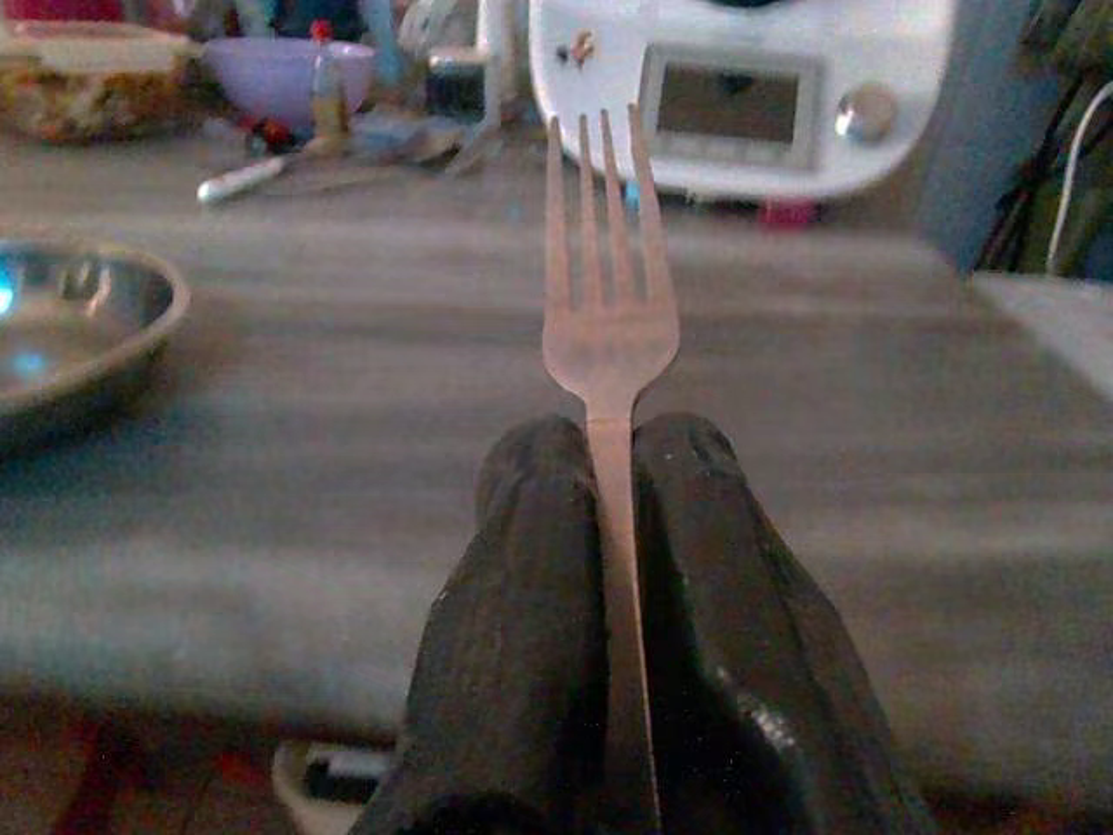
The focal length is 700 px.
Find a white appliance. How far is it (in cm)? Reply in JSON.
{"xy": [783, 100], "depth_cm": 46.0}
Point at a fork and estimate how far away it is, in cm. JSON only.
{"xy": [609, 343], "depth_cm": 11.9}
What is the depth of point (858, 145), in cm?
45.8
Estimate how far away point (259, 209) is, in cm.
44.1
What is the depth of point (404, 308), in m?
0.324
